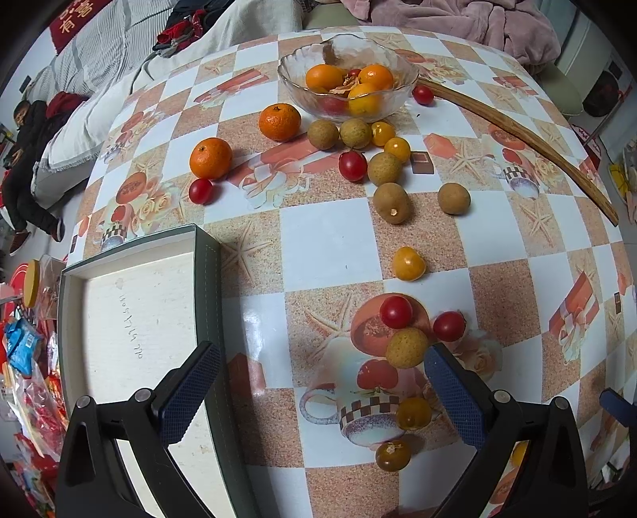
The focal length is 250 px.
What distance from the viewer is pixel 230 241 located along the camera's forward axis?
17.7cm

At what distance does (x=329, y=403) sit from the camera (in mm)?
143

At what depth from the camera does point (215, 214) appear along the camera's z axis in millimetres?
185

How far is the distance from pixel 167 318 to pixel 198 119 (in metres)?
0.226

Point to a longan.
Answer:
[407, 347]

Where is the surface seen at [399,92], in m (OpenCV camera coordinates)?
(0.062, -0.141, 0.147)

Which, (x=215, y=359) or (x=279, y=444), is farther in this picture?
(x=279, y=444)

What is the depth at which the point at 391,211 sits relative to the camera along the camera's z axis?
0.502ft

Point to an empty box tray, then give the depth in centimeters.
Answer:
(135, 318), 16.5 centimeters

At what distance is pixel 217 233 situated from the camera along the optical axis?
7.11 inches

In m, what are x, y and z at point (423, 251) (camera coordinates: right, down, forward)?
(0.072, -0.015, 0.162)

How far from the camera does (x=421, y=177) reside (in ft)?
0.579

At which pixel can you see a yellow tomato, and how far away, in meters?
(413, 413), 0.120 meters

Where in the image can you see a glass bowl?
[348, 75]

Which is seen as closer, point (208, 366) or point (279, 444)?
point (208, 366)

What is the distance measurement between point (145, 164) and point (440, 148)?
1.045 ft

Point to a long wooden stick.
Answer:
(517, 131)

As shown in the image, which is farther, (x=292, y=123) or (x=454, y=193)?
(x=292, y=123)

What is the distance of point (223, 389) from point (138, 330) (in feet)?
0.318

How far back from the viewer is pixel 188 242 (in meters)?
0.162

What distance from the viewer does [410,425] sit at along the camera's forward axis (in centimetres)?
11.8

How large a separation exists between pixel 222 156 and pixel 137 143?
0.649ft
